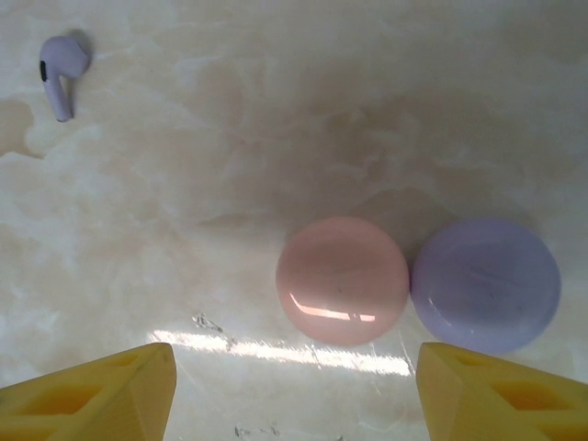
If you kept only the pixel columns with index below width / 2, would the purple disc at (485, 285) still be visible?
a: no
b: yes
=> a
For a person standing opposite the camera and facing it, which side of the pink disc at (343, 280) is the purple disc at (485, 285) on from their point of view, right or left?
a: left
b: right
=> a
